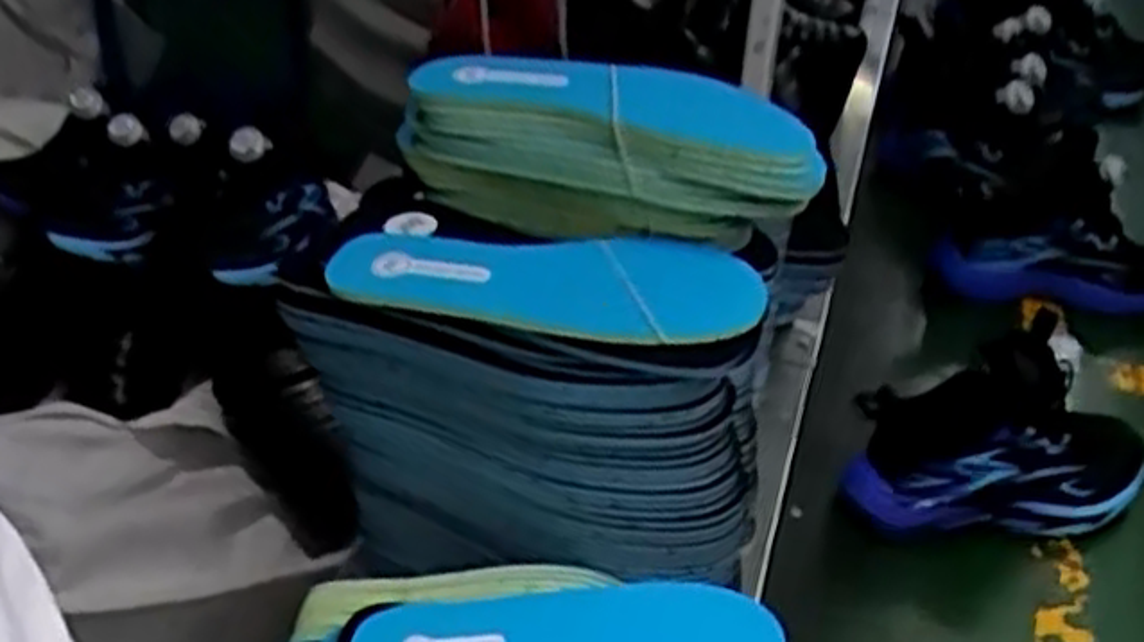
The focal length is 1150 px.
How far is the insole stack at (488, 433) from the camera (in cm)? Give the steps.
Edge pixels: (279, 310), (754, 355)
Actual size ~ 25.0 cm
Apparent size = sqrt((754 - 279)**2 + (355 - 310)**2) = 477 px
Distance = focal length * actual size / apparent size = 1150 * 25.0 / 477 = 60.3 cm
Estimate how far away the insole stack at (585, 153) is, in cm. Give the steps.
Edge pixels: (398, 137), (826, 166)
Actual size ~ 21.8 cm
Apparent size = sqrt((826 - 398)**2 + (166 - 137)**2) = 429 px
Distance = focal length * actual size / apparent size = 1150 * 21.8 / 429 = 58.4 cm
